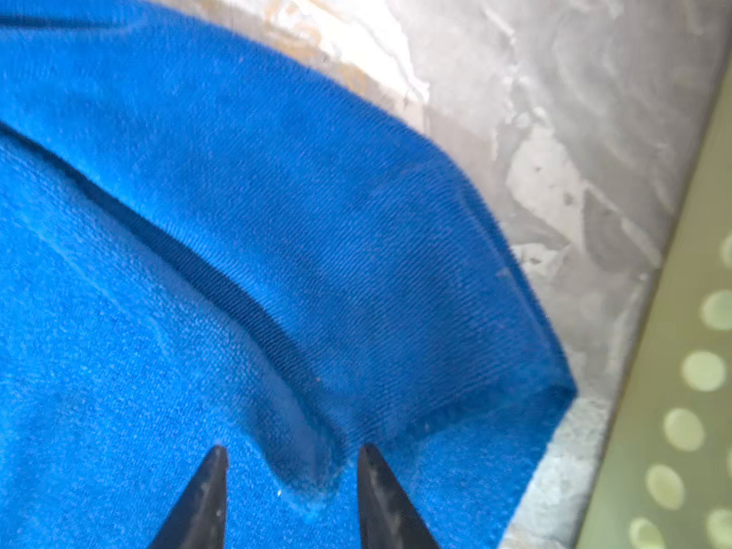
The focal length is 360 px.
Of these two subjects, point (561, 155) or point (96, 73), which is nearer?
point (96, 73)

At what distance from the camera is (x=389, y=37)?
0.370 ft

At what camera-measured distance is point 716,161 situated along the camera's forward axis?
12.0 cm

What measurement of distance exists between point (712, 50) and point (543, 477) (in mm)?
131

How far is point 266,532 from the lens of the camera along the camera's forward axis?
12.4cm

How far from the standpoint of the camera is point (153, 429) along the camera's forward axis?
115mm

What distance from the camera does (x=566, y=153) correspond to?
12.4cm

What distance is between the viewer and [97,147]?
0.092 m

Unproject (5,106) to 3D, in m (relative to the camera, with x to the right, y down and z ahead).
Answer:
(-0.107, -0.047, 0.086)

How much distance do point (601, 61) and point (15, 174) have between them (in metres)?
0.181

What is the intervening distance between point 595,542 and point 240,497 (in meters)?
0.112

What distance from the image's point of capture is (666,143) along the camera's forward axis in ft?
0.417

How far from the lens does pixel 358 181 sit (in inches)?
4.14

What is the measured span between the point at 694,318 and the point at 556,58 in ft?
0.255

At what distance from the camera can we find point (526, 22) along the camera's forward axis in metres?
0.118

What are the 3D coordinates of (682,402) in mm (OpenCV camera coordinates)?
(80, 31, 114)

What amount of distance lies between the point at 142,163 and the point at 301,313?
64 millimetres

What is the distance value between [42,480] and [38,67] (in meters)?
0.131

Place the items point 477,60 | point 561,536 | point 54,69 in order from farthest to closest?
point 561,536, point 477,60, point 54,69

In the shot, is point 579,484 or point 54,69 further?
point 579,484

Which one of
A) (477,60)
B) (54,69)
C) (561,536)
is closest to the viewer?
(54,69)

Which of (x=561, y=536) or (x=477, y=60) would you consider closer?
(x=477, y=60)

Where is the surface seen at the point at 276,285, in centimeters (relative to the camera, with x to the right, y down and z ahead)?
(-2.8, 0.3, 10.7)
